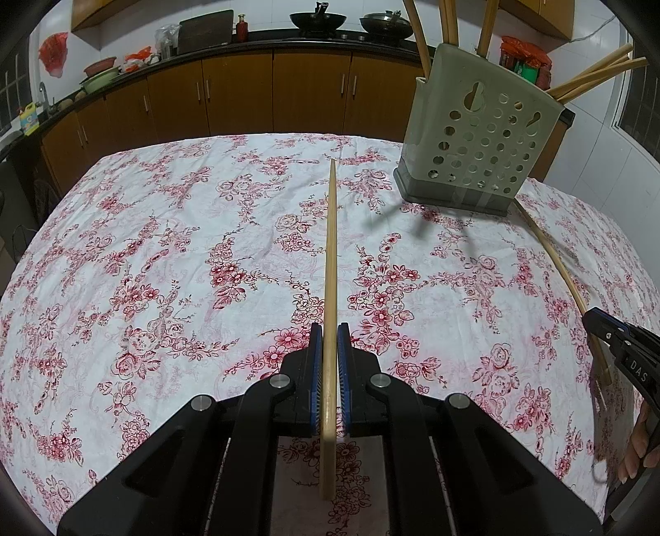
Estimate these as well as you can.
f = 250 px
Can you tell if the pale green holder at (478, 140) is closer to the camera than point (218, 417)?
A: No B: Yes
A: No
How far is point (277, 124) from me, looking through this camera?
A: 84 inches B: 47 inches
B: 47 inches
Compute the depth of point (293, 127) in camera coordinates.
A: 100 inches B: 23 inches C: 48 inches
C: 48 inches
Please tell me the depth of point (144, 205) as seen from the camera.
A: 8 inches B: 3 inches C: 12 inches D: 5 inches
A: 8 inches
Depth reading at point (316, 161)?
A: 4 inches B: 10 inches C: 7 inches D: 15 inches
B: 10 inches
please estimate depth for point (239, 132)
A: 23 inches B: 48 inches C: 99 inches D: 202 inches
B: 48 inches
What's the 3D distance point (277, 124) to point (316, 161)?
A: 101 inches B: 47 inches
B: 47 inches
